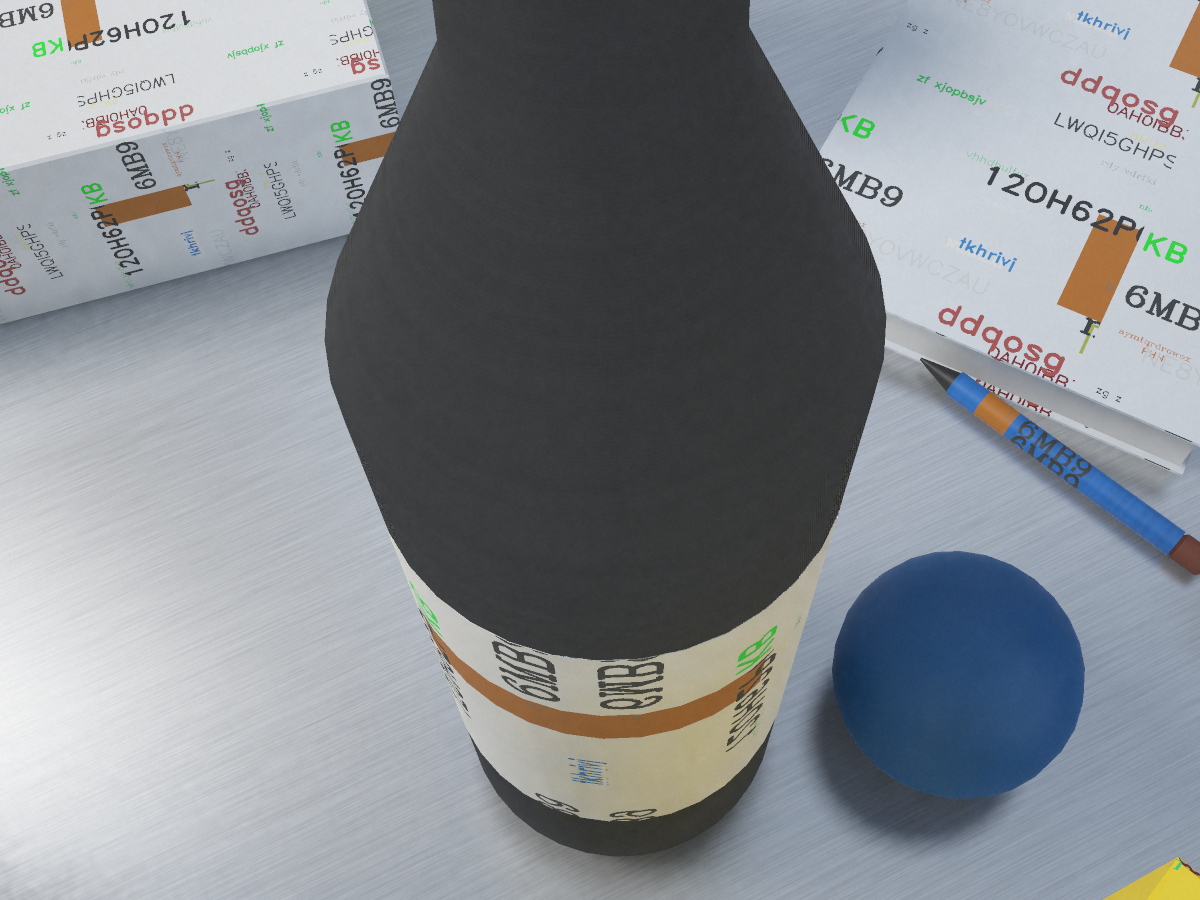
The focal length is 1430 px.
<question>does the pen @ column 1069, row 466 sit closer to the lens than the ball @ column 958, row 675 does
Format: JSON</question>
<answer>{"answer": false}</answer>
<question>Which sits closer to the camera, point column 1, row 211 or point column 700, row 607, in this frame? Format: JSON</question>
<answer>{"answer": "point column 700, row 607"}</answer>
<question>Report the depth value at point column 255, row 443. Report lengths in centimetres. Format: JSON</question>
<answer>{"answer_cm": 39.6}</answer>
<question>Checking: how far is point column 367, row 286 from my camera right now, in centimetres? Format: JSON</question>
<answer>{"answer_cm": 17.3}</answer>
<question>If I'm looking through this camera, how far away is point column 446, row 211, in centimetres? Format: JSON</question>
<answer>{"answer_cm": 15.3}</answer>
